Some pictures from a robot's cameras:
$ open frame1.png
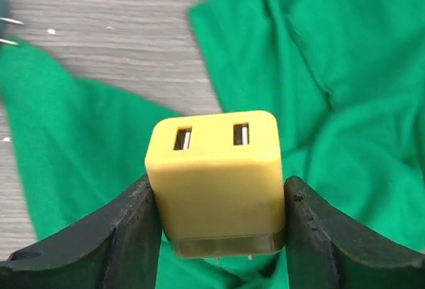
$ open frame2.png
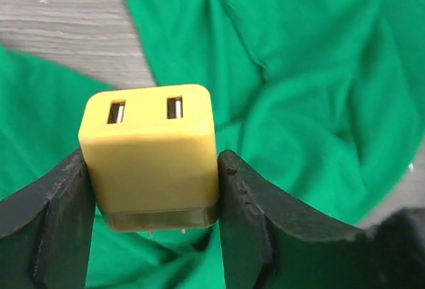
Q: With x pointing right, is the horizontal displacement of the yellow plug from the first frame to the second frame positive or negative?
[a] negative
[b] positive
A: [a] negative
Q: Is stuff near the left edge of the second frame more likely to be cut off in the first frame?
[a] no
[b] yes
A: [a] no
